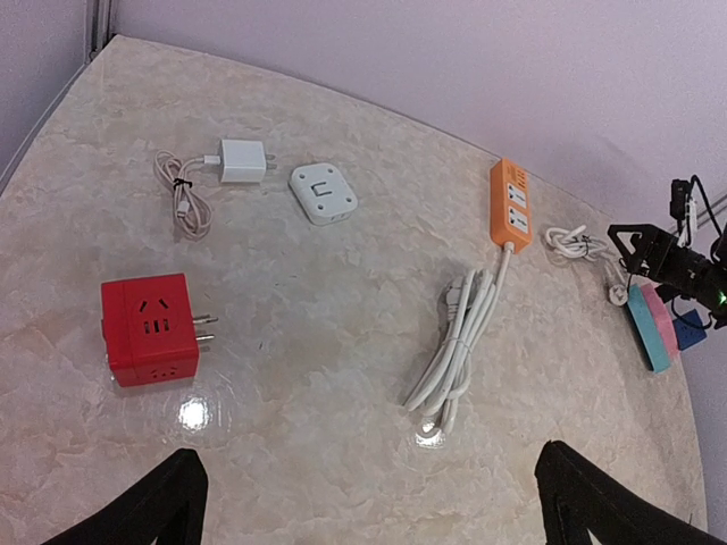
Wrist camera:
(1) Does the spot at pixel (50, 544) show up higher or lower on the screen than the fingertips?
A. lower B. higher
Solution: A
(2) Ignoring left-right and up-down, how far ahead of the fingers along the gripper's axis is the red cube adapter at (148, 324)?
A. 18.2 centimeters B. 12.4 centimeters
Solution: B
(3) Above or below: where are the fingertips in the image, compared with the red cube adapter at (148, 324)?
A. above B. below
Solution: B
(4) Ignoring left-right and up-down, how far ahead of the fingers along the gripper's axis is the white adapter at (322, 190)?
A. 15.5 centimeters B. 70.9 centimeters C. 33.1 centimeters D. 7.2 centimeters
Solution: C
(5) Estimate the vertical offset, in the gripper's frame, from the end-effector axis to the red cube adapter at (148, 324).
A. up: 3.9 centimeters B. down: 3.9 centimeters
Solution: B
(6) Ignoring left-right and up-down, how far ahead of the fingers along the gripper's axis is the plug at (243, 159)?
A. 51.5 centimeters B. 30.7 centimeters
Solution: B
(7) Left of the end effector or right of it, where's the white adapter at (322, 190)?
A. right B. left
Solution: B
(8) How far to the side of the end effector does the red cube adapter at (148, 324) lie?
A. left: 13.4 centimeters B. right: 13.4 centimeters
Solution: A
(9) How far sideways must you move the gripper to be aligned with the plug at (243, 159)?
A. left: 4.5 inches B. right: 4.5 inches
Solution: A
